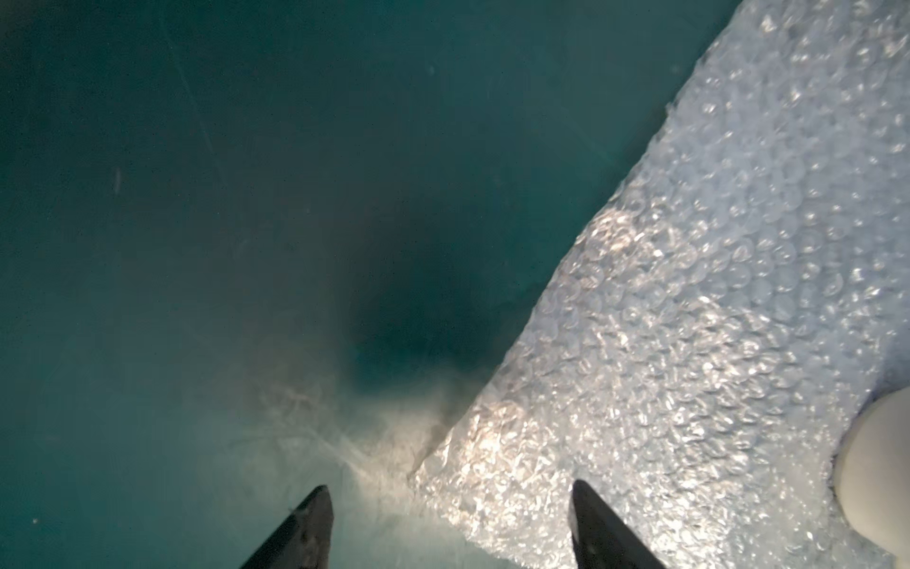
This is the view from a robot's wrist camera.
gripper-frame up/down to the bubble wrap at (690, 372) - Up by 0.003 metres.
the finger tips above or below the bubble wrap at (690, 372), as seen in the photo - Below.
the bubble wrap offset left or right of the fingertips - Right by 0.096 metres.
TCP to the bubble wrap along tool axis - 0.038 metres.
